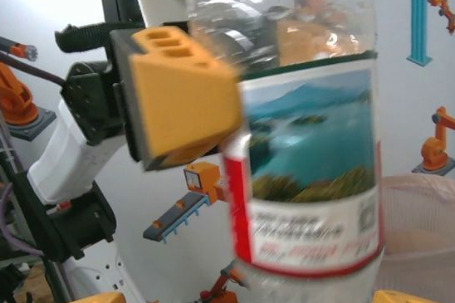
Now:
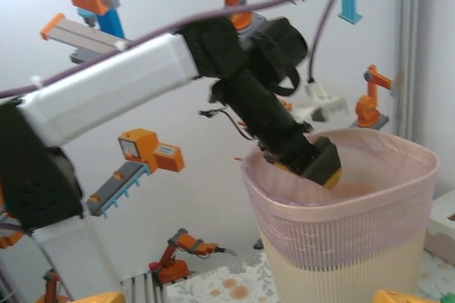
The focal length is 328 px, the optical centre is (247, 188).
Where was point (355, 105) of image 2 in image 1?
[421, 147]
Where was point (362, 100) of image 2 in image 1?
[429, 143]
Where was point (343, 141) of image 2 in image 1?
[408, 187]
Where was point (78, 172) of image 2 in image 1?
[147, 197]
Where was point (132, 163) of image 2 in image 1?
[194, 193]
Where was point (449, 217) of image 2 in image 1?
out of view
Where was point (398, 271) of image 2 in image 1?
out of view
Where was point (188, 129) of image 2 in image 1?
hidden
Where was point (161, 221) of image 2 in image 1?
[216, 251]
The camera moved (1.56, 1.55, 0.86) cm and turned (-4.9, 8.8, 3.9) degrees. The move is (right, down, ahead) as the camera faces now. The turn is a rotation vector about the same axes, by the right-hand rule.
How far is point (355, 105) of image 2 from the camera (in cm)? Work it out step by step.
In image 1: (421, 147)
Lens distortion: small
With the camera's turn undone = (421, 147) rotated by (4.9, -8.8, -3.9) degrees = (359, 112)
Shift in y = 112 - 105 = 7 px, too small to triangulate
Depth by eye ≈ 82.8 cm
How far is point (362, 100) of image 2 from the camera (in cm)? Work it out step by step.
In image 1: (429, 143)
Lens distortion: small
With the camera's turn undone = (429, 143) rotated by (4.9, -8.8, -3.9) degrees = (366, 108)
Shift in y = 108 - 100 = 8 px, too small to triangulate
Depth by eye ≈ 82.5 cm
